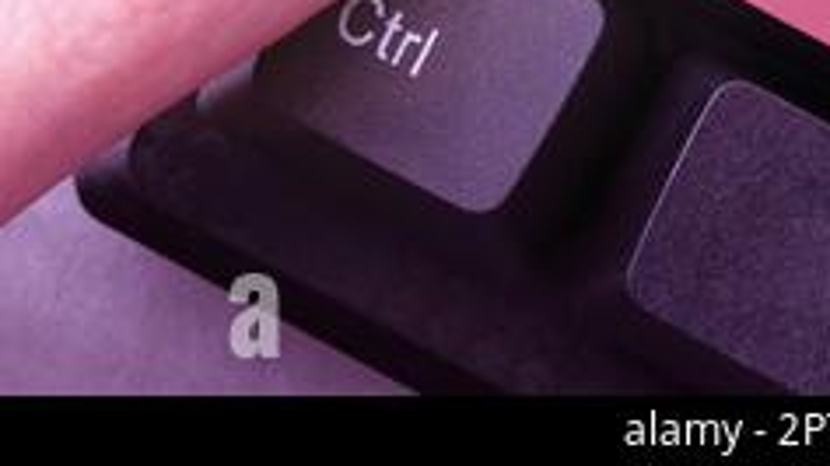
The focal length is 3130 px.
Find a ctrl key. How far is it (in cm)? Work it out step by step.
Position in the image: (436, 68)
Edges: (222, 110), (604, 29)
Apparent span = √((604 − 222)² + (110 − 29)²) = 390 px
Real span ≈ 2.3 cm
Depth = focal length × real span ÷ apparent span = 3130 × 2.3 ÷ 390 = 18.5 cm
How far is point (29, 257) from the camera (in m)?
0.197
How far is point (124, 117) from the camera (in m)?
0.189
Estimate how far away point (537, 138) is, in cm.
18.2
